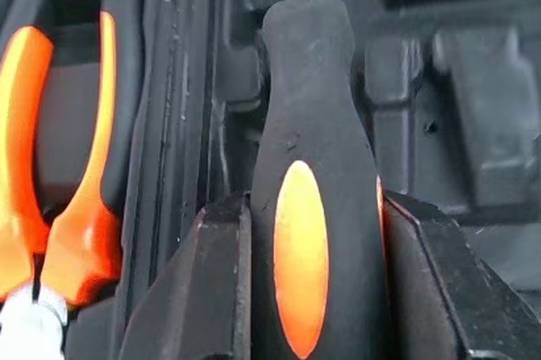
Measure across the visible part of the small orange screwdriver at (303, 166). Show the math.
True size ~ 2.0 cm
Opposite edges: (255, 167), (374, 166)
Apparent size = sqrt((374 - 255)**2 + (167 - 166)**2) = 119 px
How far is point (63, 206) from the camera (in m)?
0.15
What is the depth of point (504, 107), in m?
0.13
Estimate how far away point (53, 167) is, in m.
0.15
